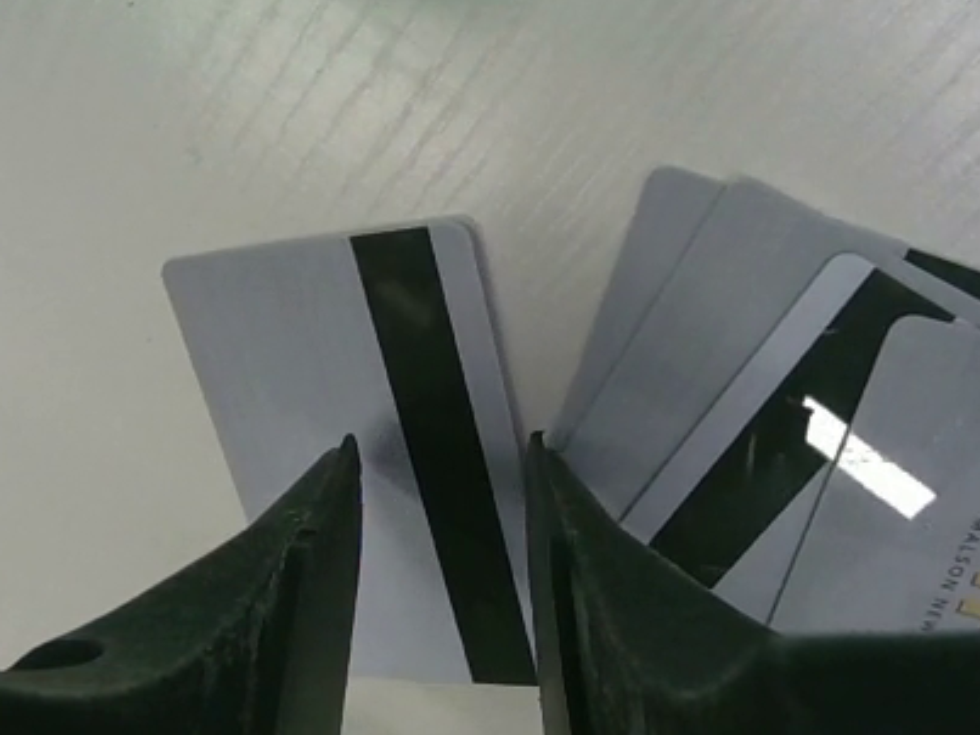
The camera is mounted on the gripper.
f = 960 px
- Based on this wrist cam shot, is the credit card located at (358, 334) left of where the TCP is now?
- Yes
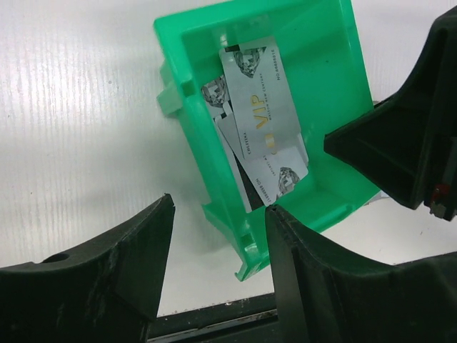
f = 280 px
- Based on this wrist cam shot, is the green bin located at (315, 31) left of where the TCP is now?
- No
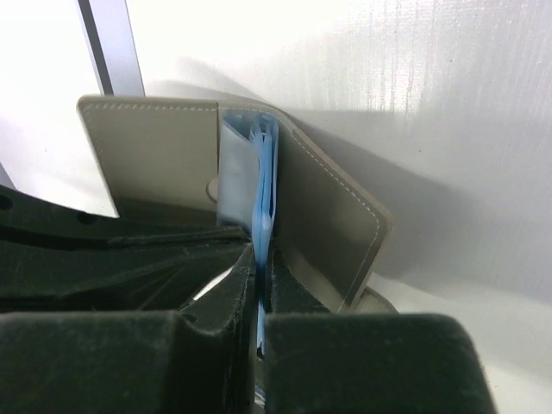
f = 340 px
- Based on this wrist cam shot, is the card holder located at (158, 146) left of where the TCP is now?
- Yes
